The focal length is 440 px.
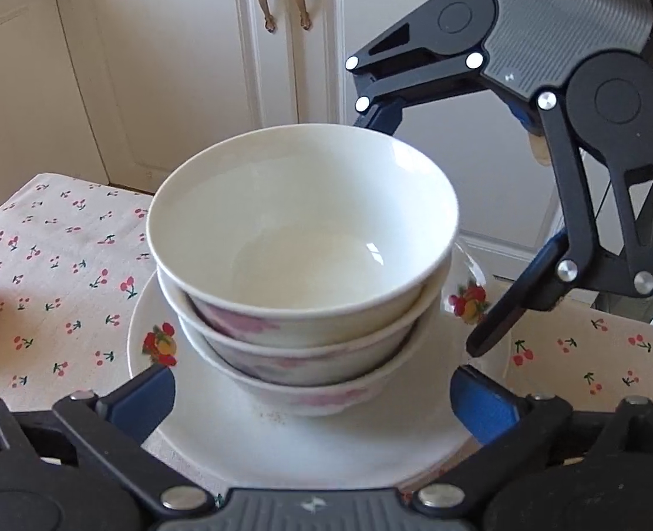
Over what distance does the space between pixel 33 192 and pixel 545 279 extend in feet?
1.493

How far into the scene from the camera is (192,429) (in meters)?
0.171

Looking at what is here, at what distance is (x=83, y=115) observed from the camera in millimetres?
1005

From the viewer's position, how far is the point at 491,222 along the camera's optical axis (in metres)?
0.800

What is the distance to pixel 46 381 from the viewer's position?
22.4cm

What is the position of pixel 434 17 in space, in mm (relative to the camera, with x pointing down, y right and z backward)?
(-117, 52, -179)

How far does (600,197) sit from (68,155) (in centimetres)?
123.7

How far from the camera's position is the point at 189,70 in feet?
2.638

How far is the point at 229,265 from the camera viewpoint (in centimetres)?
16.8

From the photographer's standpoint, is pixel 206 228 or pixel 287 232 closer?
pixel 206 228

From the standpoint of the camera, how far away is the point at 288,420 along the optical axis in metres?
0.191

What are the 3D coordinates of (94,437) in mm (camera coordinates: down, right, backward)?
(36, -48, -76)

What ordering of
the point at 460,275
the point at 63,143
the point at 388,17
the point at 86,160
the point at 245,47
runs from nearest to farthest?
the point at 460,275, the point at 388,17, the point at 245,47, the point at 63,143, the point at 86,160

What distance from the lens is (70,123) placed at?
0.970 meters

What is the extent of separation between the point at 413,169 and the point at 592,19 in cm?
9.9

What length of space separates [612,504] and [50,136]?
3.954 ft

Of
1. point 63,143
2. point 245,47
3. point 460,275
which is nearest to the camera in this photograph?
point 460,275

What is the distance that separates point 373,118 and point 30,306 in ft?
0.883

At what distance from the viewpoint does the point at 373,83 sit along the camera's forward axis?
0.201 meters

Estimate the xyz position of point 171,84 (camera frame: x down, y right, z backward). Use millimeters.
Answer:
(-391, -332, -848)

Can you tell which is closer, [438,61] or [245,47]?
[438,61]

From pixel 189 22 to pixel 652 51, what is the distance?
0.817 m
